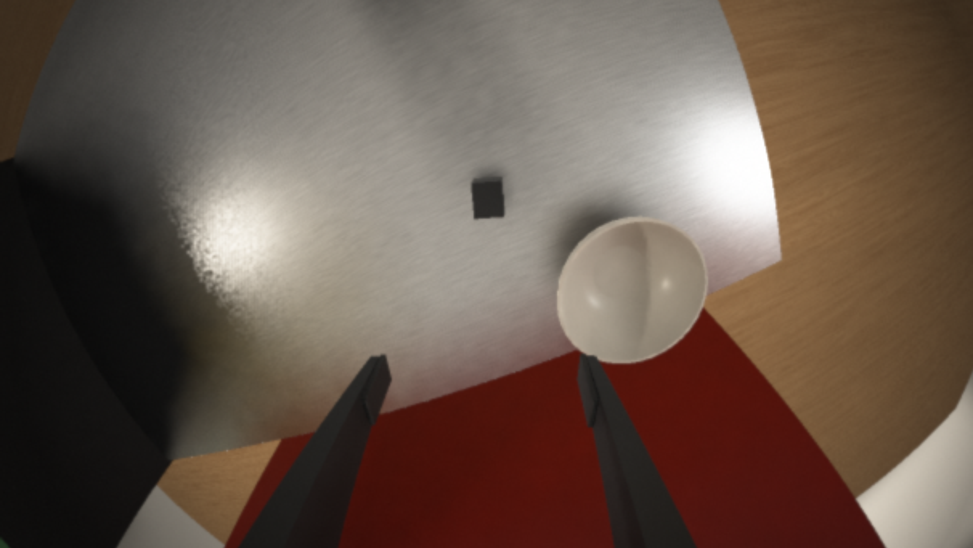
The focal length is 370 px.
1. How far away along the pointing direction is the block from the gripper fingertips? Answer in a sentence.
The approach depth from the fingertips to the block is about 24.2 centimetres.
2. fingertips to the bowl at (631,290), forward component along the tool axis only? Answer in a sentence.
Along where the gripper points, the separation between its tips and the bowl is 26.8 centimetres.
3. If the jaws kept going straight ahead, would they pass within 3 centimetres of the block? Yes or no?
Yes.
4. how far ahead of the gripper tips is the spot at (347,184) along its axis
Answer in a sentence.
Counting only the direction the gripper points, the spot at (347,184) is ahead of the jaw tips by 27.6 centimetres.
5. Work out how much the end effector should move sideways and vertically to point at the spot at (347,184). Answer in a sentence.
Relative to where the gripper currently aims, the spot at (347,184) lies 16.4 centimetres left and 1.3 centimetres up.
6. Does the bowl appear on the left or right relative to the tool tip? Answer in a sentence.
Aligning the TCP with the bowl requires a shift to the right.
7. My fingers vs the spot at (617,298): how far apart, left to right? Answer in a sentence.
The TCP must translate sideways to align with the spot at (617,298), by 13.2 centimetres right.
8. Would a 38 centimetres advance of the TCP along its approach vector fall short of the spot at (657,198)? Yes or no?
No.
